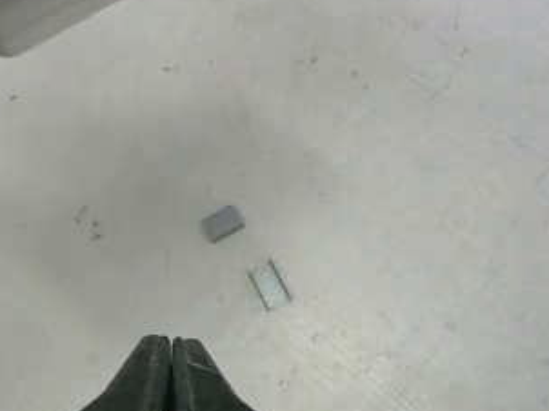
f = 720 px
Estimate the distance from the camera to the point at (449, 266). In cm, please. Approximately 34.8 cm.
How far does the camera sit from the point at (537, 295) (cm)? Approximately 33.7 cm.
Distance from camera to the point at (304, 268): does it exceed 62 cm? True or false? False.
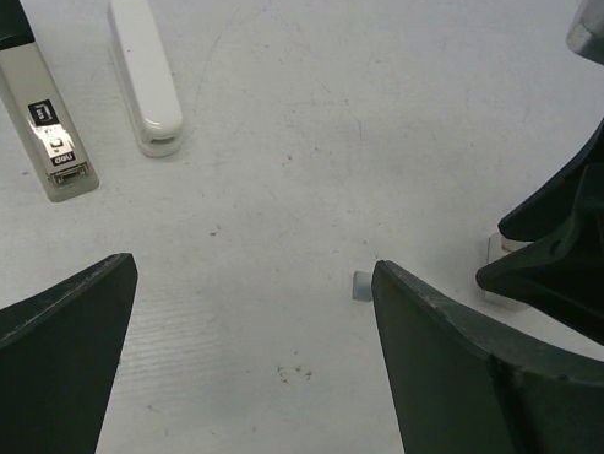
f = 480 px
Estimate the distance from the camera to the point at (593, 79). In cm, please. Approximately 50.8 cm.
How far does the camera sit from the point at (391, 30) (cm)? Approximately 44.4 cm.
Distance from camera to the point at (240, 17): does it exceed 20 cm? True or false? True.
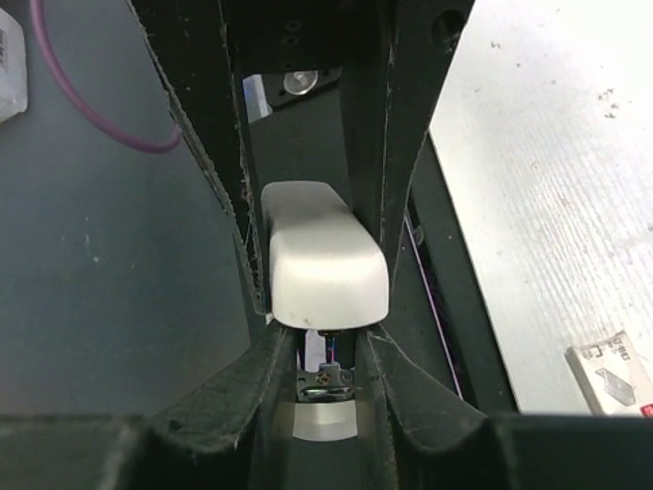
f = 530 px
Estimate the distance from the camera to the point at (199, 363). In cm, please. Approximately 40.0 cm.
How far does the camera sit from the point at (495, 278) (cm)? Approximately 33.9 cm.
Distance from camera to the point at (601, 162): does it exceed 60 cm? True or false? False.
